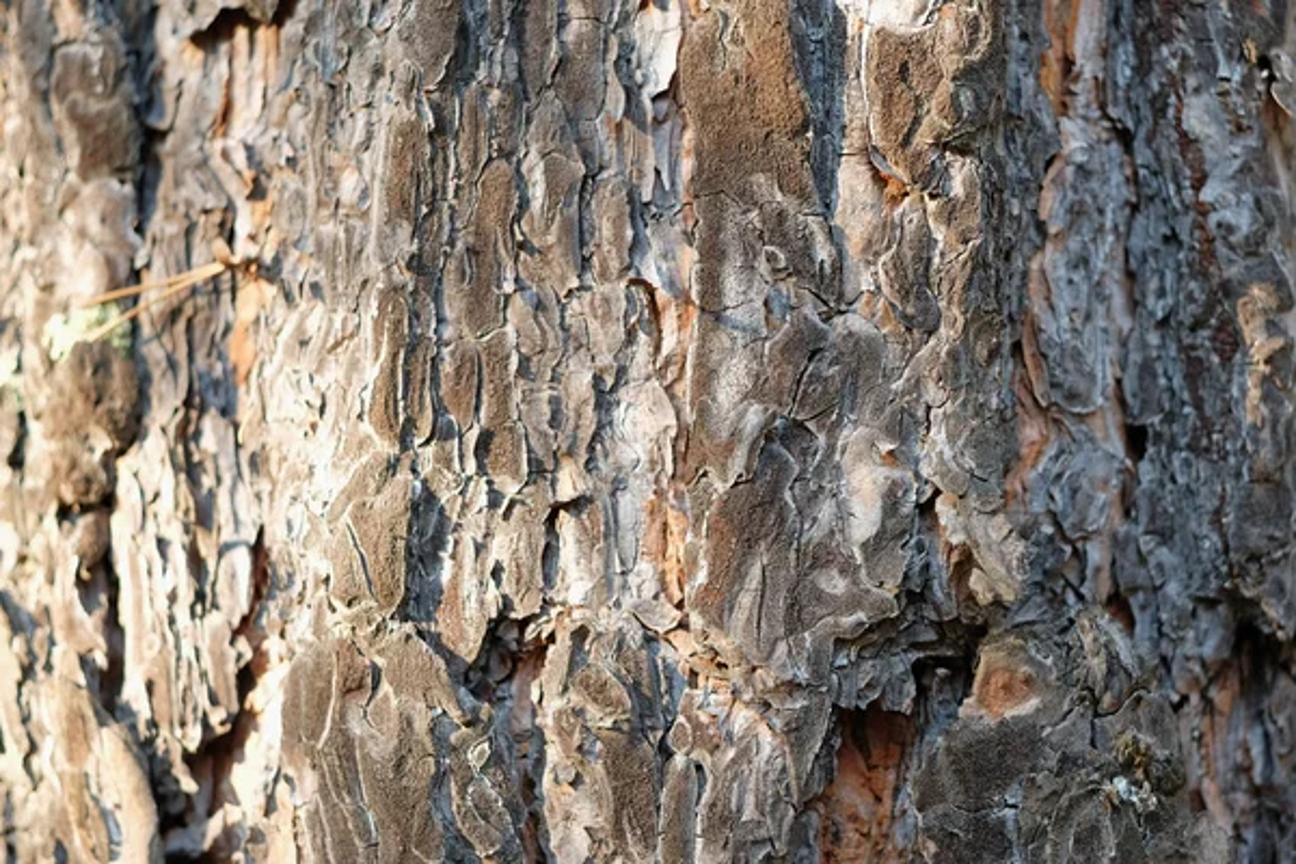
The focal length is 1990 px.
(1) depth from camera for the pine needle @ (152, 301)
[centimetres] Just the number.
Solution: 59.8
